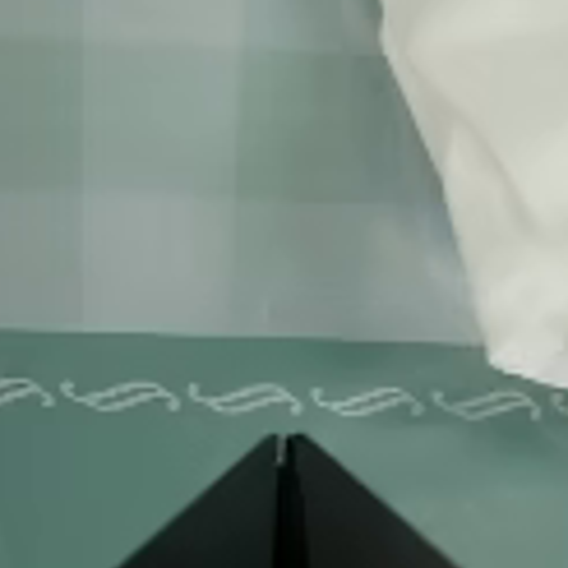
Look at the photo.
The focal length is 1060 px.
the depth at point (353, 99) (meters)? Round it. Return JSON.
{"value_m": 0.30}
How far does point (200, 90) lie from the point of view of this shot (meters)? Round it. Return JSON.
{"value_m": 0.29}
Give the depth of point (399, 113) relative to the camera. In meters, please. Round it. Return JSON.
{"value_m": 0.30}
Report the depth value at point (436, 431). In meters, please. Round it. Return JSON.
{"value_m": 0.33}
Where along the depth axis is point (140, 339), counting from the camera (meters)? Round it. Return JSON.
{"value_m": 0.31}
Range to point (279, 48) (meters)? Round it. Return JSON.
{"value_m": 0.29}
